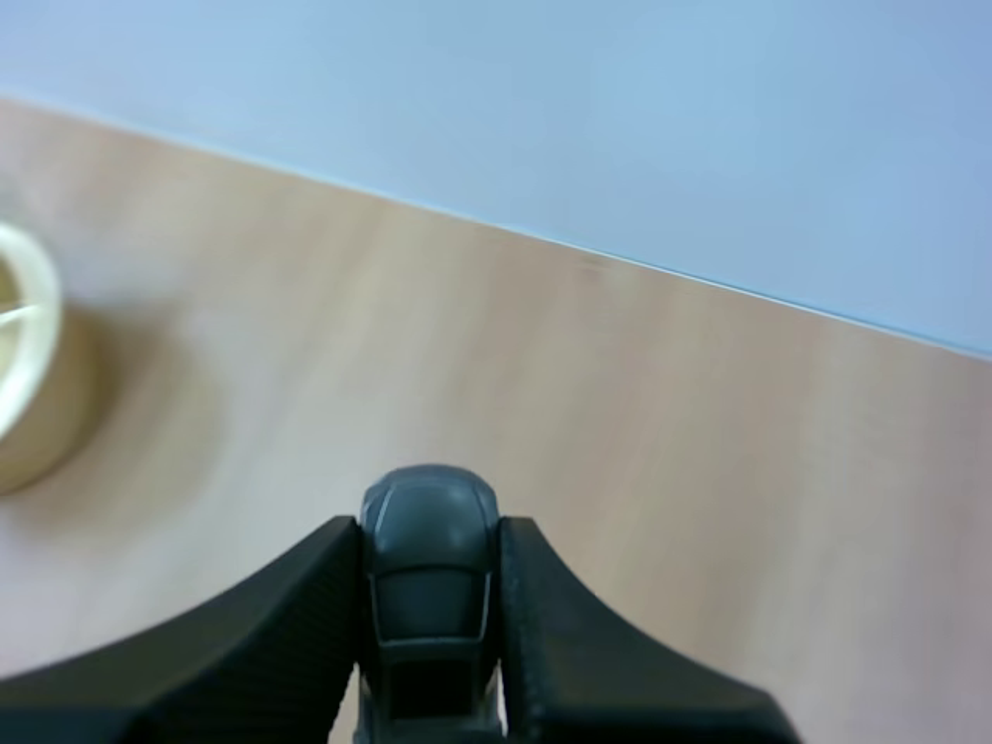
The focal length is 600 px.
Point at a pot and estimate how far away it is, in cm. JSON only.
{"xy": [28, 372], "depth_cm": 30.2}
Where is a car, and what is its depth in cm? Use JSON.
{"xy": [430, 577], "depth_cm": 10.7}
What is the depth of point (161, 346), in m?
0.374
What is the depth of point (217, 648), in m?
0.065
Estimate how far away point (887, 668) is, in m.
0.261
